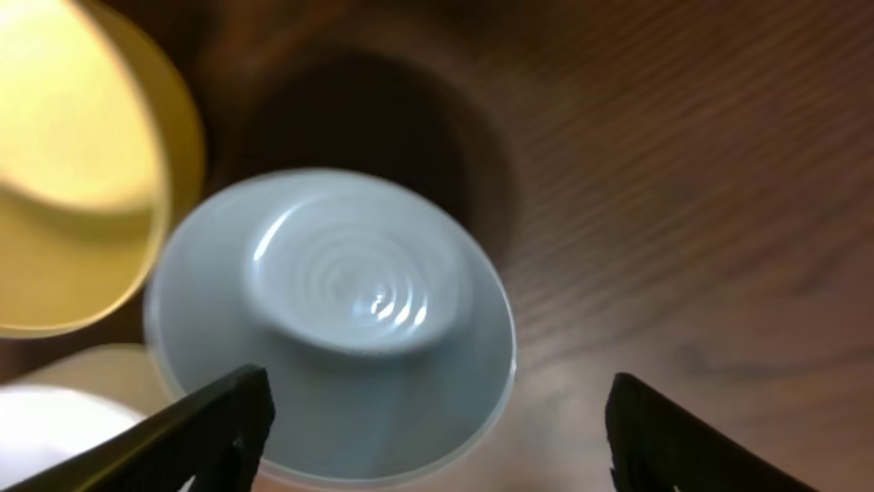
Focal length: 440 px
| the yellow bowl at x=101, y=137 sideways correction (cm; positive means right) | -12.7 |
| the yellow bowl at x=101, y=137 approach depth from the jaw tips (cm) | 9.7 |
